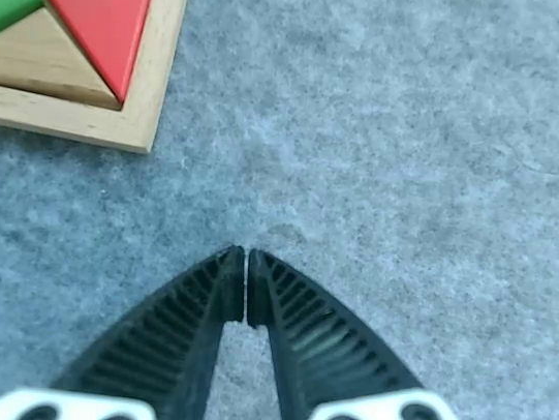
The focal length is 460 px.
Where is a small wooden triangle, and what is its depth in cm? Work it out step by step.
Location: (32, 57)
Endpoints: (29, 90), (46, 10)
Span in pixels = sqrt((46 - 29)**2 + (90 - 10)**2) = 82 px
Real span ~ 2.4 cm
Distance from the camera = focal length * real span / span in pixels = 460 * 2.4 / 82 = 13.5 cm
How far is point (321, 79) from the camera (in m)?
0.16
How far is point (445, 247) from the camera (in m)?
0.15
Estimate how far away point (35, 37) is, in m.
0.14
